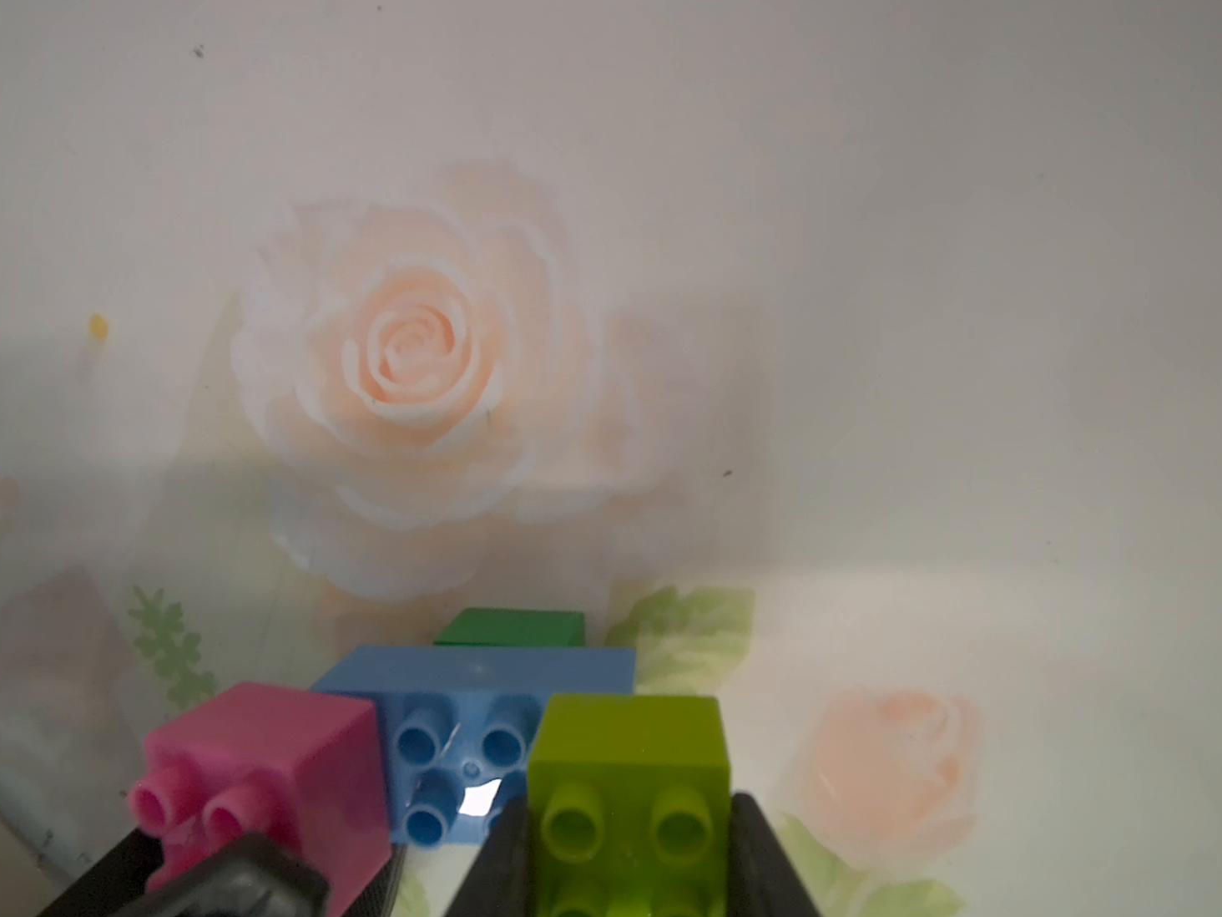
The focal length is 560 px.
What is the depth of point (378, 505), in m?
0.150
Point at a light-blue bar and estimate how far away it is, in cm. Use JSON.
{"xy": [467, 692], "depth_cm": 11.7}
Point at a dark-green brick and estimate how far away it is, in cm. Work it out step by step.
Position in the image: (511, 630)
Edges: (446, 626), (585, 628)
Span in pixels = √((585 − 446)² + (628 − 626)²) = 139 px
Actual span ≈ 3.6 cm
Depth = focal length × actual span / span in pixels = 560 × 3.6 / 139 = 14.5 cm
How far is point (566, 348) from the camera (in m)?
0.136
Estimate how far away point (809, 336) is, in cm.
12.8
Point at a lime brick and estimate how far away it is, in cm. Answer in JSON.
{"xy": [633, 806], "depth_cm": 8.4}
